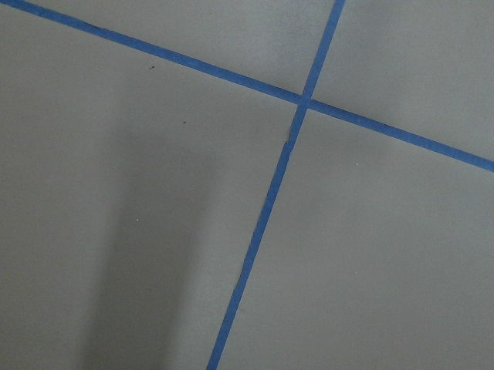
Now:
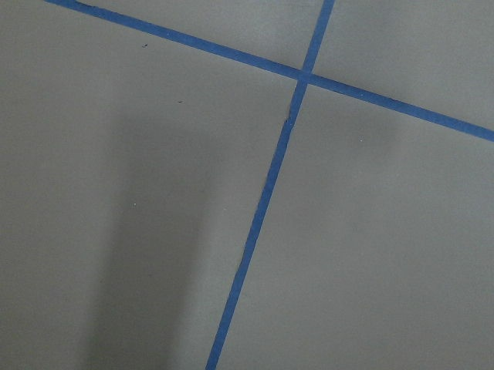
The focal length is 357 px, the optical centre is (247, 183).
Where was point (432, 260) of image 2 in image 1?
[422, 280]
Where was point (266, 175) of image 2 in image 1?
[266, 194]
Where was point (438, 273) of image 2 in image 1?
[427, 292]
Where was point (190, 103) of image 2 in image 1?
[194, 124]
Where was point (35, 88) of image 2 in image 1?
[44, 105]
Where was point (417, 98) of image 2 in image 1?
[410, 125]
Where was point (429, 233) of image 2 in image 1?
[420, 253]
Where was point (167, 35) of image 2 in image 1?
[174, 58]
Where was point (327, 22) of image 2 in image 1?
[327, 51]
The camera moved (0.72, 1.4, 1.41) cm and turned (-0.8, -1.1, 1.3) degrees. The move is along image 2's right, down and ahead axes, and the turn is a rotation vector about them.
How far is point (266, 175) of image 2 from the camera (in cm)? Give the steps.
In image 1: (266, 194)
Lens distortion: small
Without the rotation = (266, 194) rotated by (0.8, 1.1, -1.3) degrees = (273, 189)
Disparity in y = 189 - 175 = 14 px
Pixels from centre = 189 - 183 = 6 px
Depth = (focal length * move down - pixels from centre * move ahead) / disparity = (357 * 1.4 - 6 * 1.41) / 14 = (499.8 - 8.46) / 14 = 491.34 / 14 = 35.1 cm
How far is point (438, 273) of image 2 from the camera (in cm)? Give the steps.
In image 1: (427, 292)
Lens distortion: small
Without the rotation = (427, 292) rotated by (0.8, 1.1, -1.3) degrees = (437, 283)
Disparity in y = 283 - 273 = 10 px
Pixels from centre = 283 - 183 = 100 px
Depth = (focal length * move down - pixels from centre * move ahead) / disparity = (357 * 1.4 - 100 * 1.41) / 10 = (499.8 - 141) / 10 = 358.8 / 10 = 35.9 cm
